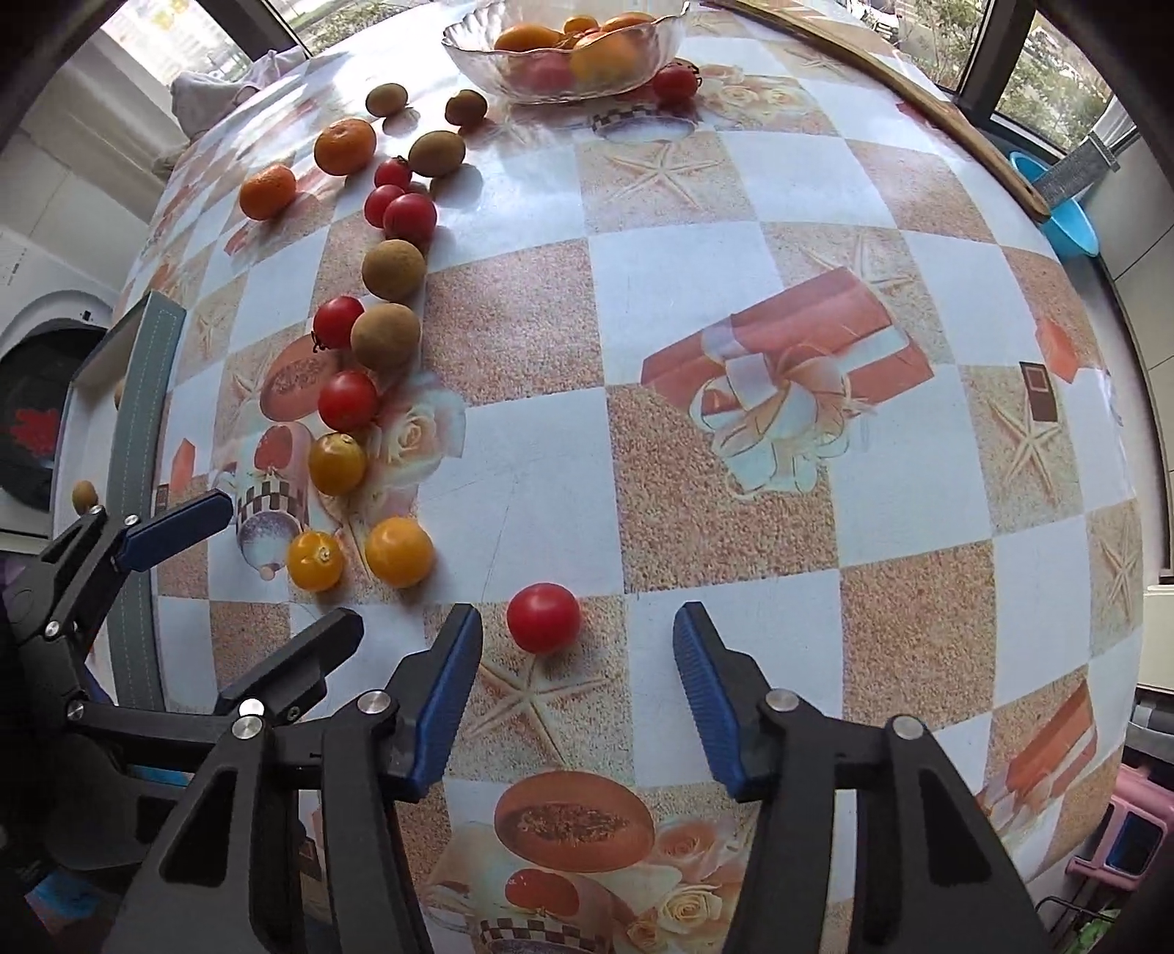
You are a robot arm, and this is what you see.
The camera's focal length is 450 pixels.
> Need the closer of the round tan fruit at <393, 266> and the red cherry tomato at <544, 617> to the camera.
the red cherry tomato
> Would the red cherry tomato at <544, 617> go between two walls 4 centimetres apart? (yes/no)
yes
